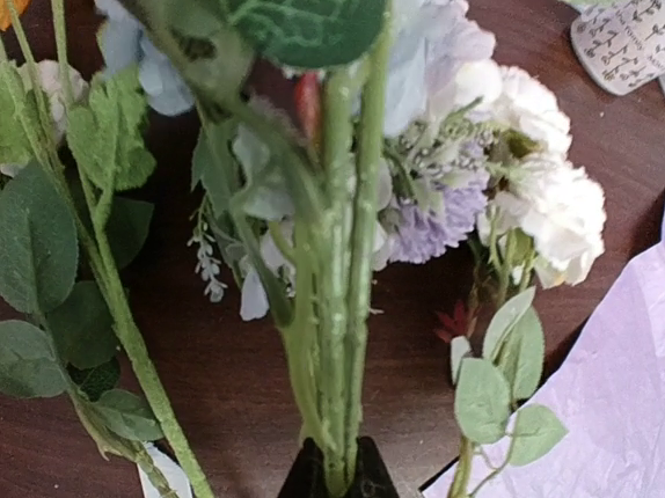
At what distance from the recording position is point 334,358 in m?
0.071

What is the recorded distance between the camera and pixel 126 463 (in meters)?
0.149

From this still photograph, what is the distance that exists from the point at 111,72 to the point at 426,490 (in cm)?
23.6

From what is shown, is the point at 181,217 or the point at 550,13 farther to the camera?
the point at 550,13

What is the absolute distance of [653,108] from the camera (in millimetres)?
310

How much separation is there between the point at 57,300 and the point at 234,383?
0.088 meters

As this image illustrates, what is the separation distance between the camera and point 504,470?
7.63 inches

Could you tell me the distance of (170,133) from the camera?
0.600 feet

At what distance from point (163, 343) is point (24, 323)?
0.068 m

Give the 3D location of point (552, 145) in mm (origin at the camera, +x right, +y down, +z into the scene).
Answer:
(107, -51, 165)

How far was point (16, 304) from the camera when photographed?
0.355 feet

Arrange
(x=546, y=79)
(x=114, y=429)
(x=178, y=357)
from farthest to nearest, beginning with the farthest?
(x=546, y=79) → (x=178, y=357) → (x=114, y=429)

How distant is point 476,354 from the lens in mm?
201

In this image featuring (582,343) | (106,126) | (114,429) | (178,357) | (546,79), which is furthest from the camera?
(546,79)

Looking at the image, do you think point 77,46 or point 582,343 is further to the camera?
point 582,343

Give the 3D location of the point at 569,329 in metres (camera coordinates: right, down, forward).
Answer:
(0.158, 0.053, 0.223)

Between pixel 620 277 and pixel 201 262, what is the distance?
293 mm

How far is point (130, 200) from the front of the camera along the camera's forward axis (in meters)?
0.157

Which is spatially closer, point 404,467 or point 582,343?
point 404,467

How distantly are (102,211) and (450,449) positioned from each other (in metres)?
0.206

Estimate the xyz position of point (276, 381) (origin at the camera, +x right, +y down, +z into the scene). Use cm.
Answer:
(-2.7, 6.2, 17.5)

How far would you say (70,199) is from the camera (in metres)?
0.134

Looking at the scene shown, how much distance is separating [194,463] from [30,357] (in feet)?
0.276
